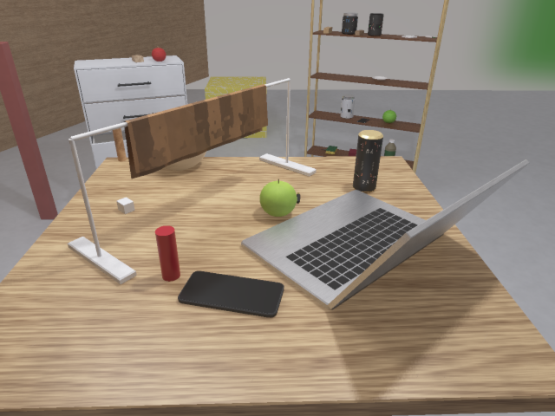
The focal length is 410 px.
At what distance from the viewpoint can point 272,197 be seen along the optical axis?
31.37 inches

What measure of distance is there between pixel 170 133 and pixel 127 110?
164.9 centimetres

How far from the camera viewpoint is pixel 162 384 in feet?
1.61

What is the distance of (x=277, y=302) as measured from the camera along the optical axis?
1.986 ft

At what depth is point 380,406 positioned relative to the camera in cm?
48.1

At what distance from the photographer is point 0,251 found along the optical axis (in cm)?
211.8

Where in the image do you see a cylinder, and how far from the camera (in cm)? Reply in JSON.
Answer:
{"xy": [167, 253], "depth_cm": 63.1}

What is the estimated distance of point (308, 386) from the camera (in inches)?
19.34

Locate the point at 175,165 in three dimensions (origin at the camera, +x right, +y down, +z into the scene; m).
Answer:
(-0.246, -0.101, 0.992)

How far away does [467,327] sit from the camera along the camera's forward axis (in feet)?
1.90

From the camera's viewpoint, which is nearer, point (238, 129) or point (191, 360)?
point (191, 360)

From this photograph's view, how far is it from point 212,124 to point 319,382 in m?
0.51

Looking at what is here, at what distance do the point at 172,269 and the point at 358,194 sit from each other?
1.463 ft

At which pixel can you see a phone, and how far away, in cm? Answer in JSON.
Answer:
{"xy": [232, 294], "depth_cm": 62.1}

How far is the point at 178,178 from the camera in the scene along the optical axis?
99.2 cm

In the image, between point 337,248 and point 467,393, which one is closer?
point 467,393

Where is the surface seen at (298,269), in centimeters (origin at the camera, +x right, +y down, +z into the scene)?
(3.4, 10.1, 66.8)

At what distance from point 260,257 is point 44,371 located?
13.50 inches

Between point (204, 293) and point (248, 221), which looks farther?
point (248, 221)

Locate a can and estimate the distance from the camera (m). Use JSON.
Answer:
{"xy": [368, 160], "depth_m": 0.892}
